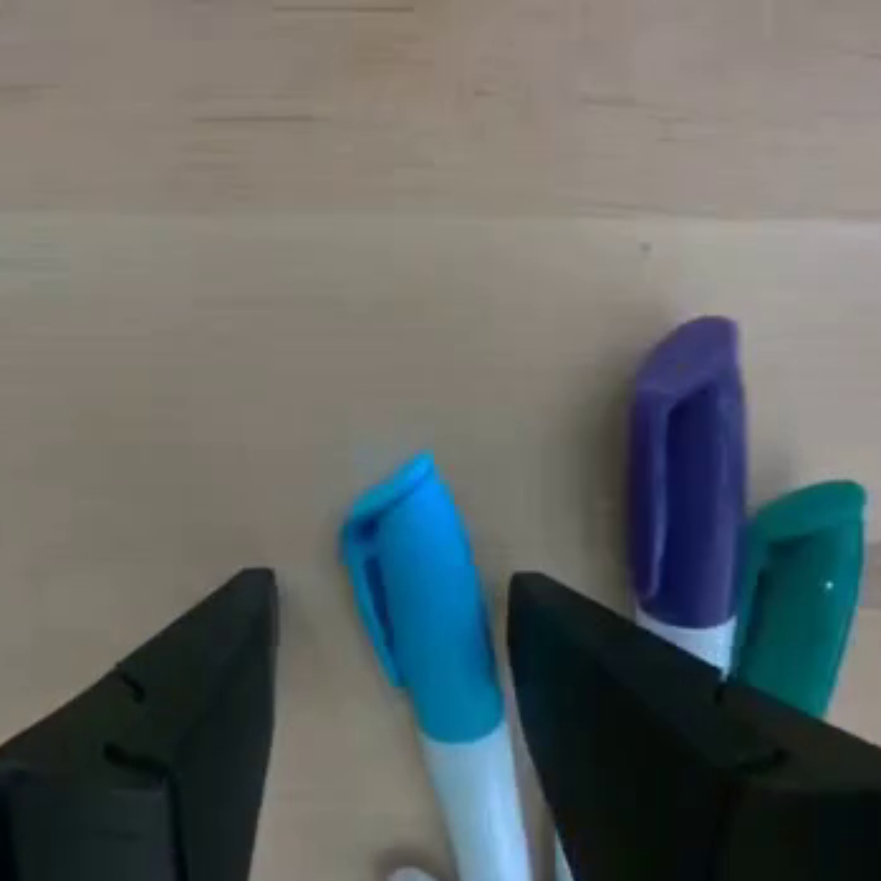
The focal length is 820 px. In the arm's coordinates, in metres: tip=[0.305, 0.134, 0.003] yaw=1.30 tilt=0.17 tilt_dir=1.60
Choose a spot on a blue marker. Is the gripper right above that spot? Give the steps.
Blue marker: pixel (417, 607)
Spot straight below the gripper: (395, 604)
Gap right in the picture: about 0.000 m
Gap up in the picture: about 0.004 m
Picture right, in the arm's axes = (cos(yaw), sin(yaw)) = (cos(1.30), sin(1.30)) = (0.267, 0.964)
Picture up, in the arm's axes = (-sin(yaw), cos(yaw)) = (-0.964, 0.267)
Move = gap right * picture right + gap up * picture up = 0.000 * (0.267, 0.964) + 0.004 * (-0.964, 0.267) = (-0.004, 0.001) m
Target = tip + move = (0.305, 0.134) + (-0.004, 0.001) = (0.301, 0.135) m
Length of the move = sqrt((-0.004)^2 + 0.001^2) = 0.004 m
Lined up (within 0.02 m)? 0.004 < 0.02, so yes
